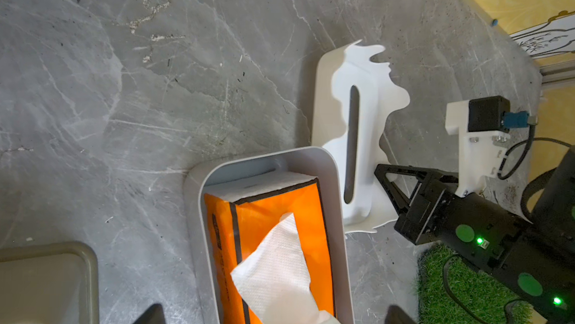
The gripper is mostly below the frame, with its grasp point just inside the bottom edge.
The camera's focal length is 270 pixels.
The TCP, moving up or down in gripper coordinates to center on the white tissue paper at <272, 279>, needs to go 6 cm down.
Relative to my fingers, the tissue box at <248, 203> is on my left.
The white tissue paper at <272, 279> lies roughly 9 cm from the fingertips.
